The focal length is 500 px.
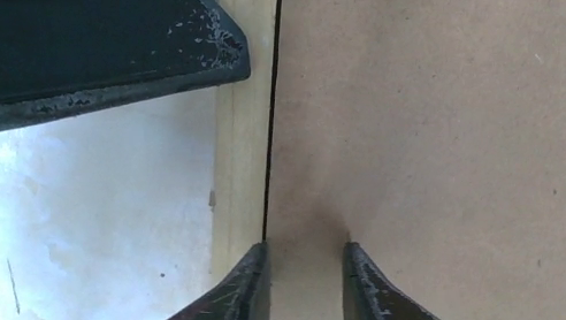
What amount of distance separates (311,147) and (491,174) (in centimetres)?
5.7

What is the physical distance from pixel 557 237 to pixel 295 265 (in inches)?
3.38

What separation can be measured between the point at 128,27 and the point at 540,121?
11.7 centimetres

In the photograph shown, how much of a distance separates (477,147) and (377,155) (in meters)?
0.031

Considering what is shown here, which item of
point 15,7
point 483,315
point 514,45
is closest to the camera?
point 15,7

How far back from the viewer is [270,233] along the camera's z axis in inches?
6.03

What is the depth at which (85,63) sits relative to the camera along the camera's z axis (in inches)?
3.85

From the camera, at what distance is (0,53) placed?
3.37 inches

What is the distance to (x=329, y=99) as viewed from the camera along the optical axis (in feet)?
0.469

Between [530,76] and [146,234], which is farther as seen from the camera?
[146,234]

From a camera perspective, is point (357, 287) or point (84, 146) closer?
point (357, 287)

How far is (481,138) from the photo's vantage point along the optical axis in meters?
0.146

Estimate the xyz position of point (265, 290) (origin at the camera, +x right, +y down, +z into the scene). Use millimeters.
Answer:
(-4, 32, 120)

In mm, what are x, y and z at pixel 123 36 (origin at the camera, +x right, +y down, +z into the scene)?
(-32, -25, 106)

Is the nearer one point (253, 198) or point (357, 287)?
point (357, 287)

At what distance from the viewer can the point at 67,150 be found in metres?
0.160

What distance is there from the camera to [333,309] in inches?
6.26

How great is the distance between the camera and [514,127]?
0.477 ft

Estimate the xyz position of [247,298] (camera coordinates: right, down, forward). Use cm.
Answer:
(-0.7, 2.8, 9.9)

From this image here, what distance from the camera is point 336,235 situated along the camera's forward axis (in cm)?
15.4

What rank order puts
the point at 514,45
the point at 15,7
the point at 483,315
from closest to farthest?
the point at 15,7
the point at 514,45
the point at 483,315

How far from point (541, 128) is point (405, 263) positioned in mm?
59

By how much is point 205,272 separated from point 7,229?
0.212 feet
